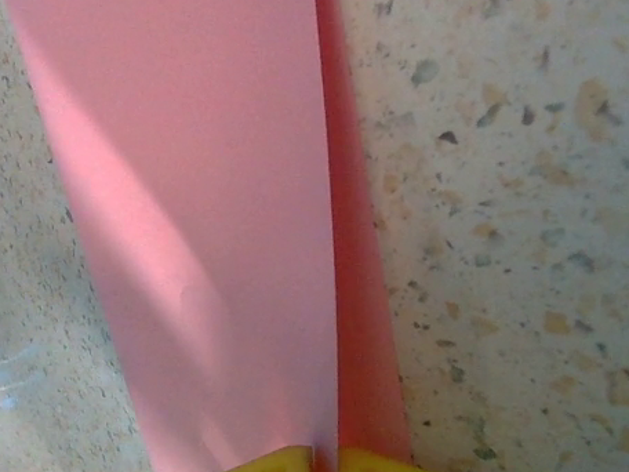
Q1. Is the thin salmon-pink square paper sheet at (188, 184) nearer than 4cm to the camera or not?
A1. no

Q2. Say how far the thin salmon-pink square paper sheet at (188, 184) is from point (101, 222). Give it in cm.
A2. 4.6

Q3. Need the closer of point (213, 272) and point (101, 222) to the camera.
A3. point (213, 272)

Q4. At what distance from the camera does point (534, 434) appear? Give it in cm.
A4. 6.6

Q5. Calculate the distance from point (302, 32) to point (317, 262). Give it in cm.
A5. 3.3

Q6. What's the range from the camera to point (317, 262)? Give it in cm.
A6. 8.4

